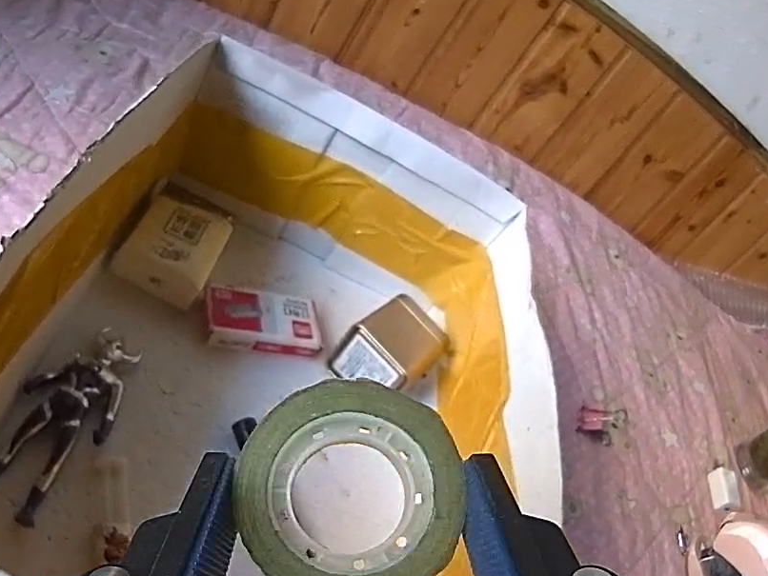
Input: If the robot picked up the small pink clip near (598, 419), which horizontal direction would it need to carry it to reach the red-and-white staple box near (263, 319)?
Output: Left
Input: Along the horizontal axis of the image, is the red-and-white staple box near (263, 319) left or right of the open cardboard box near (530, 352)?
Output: Left
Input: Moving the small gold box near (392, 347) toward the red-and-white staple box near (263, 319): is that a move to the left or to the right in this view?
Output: Left
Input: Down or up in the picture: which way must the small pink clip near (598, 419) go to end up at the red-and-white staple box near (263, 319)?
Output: Up
